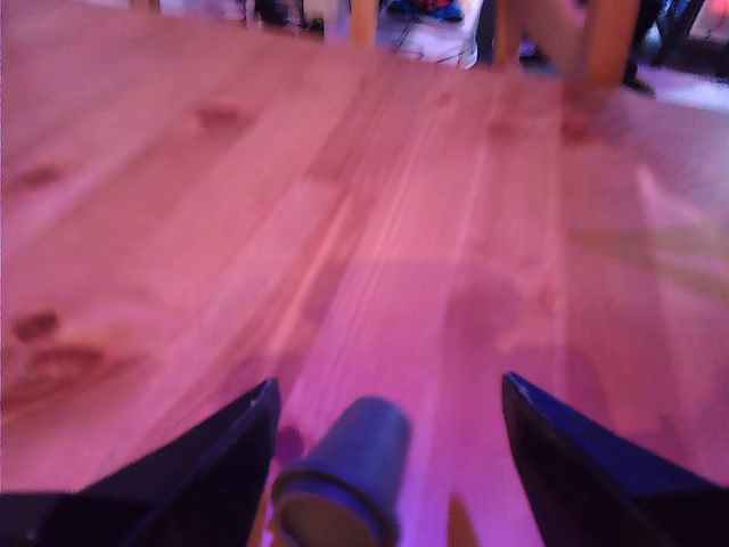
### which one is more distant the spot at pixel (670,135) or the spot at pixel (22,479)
The spot at pixel (670,135)

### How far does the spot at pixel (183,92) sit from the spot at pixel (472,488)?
31.1 centimeters

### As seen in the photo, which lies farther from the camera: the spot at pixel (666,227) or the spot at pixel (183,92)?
The spot at pixel (183,92)

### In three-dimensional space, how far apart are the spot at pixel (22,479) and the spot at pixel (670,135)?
40.1 centimeters

